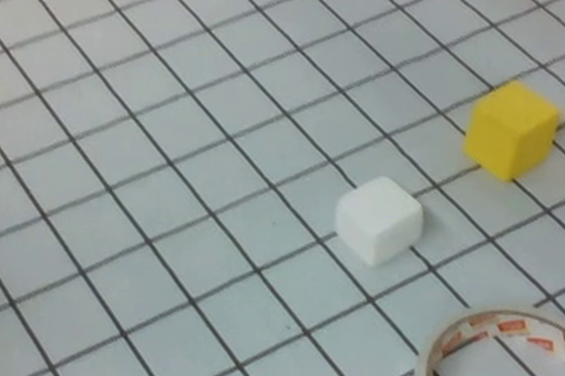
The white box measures 4 centimetres across.
